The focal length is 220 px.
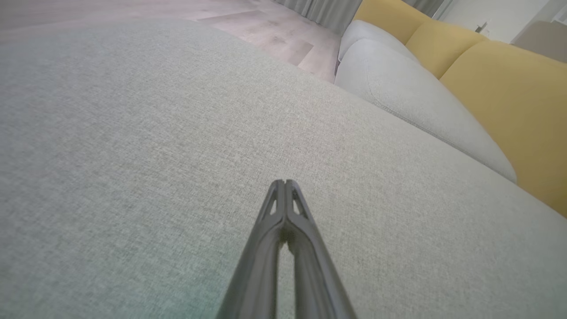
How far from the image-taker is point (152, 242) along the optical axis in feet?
0.394

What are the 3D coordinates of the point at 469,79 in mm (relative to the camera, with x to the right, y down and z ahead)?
(981, -480, 1107)

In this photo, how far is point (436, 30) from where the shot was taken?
1728 millimetres

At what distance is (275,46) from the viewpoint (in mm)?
1630

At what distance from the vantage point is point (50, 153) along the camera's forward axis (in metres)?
0.128

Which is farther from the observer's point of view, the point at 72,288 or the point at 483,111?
the point at 483,111

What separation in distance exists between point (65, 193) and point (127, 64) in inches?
5.92

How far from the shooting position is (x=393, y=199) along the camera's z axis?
20.7 centimetres

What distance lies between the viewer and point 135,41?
0.811 ft

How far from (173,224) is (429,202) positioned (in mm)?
237

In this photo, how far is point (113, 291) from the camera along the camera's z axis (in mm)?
103

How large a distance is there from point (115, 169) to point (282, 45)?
1.867 m

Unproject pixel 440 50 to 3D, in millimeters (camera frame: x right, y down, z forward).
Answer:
(1125, -858, 1509)

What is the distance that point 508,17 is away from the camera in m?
1.432

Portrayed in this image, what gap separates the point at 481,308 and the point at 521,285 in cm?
7.7

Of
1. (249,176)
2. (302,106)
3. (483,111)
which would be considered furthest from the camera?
(483,111)

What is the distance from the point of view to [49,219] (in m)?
0.109

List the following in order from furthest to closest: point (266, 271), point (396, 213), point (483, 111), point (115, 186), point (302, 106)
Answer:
point (483, 111), point (302, 106), point (396, 213), point (115, 186), point (266, 271)

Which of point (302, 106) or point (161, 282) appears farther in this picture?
point (302, 106)

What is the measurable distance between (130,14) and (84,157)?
56.33 inches

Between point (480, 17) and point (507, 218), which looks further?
point (480, 17)

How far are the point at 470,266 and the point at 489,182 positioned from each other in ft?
0.748

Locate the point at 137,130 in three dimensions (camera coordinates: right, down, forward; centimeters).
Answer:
(-10.9, -3.0, 16.0)
